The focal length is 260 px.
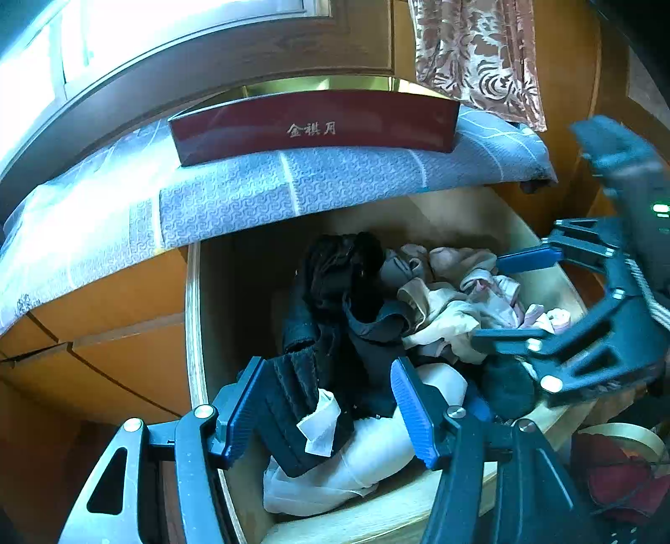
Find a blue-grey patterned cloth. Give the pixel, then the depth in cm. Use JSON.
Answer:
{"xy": [268, 193], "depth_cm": 15.8}

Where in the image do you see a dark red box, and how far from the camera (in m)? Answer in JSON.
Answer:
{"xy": [314, 126], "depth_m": 0.158}

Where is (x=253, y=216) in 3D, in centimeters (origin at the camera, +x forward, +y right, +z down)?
(16.2, -5.1, -4.8)

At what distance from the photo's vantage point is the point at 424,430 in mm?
72

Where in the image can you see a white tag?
(320, 423)

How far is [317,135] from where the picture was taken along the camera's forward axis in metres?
0.165

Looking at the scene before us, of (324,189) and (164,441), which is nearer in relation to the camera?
(164,441)

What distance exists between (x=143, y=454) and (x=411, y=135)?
0.233 m

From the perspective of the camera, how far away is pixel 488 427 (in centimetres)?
6.8

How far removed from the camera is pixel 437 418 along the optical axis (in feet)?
0.242

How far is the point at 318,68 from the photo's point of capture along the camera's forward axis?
0.402 metres

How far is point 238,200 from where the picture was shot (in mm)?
156

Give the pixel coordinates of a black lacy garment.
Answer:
(335, 301)

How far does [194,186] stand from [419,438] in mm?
195

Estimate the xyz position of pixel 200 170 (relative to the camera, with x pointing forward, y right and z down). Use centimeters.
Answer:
(16.4, -9.9, -9.0)

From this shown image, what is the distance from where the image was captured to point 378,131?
0.162 meters

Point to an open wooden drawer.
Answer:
[195,327]

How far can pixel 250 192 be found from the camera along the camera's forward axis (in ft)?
0.514

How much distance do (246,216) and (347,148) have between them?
89 mm

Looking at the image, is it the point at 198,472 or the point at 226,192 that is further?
the point at 226,192

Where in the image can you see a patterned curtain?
[478, 55]

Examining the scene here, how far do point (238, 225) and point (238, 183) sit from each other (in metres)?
0.030
